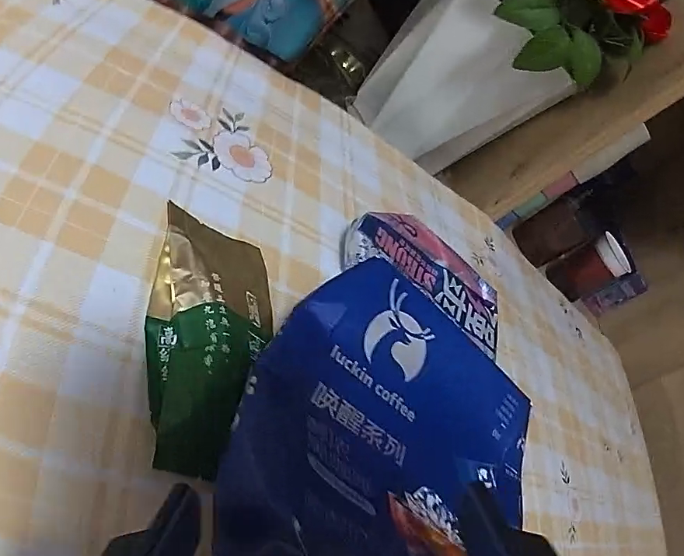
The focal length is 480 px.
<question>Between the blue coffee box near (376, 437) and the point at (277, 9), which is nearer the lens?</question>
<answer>The blue coffee box near (376, 437).</answer>
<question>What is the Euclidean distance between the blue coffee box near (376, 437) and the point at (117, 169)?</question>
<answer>16.1 centimetres.</answer>
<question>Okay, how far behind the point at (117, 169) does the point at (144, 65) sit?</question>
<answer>5.3 centimetres.</answer>
